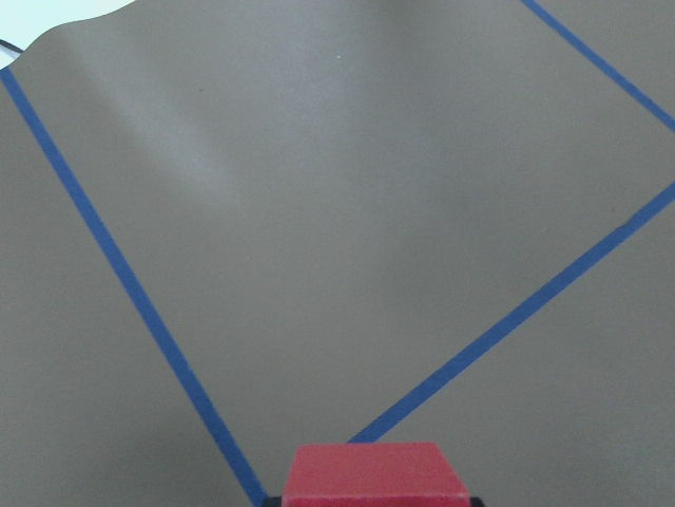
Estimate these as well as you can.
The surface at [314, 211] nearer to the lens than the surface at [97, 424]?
No
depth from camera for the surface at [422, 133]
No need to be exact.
381 millimeters
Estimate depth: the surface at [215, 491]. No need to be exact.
290 millimeters
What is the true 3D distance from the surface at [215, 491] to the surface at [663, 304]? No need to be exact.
317 millimeters
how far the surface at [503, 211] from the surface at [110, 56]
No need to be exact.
342 millimeters
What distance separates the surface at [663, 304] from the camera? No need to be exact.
334 millimeters
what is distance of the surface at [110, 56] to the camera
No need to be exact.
407 millimeters
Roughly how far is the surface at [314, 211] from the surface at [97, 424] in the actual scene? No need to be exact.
198 millimeters
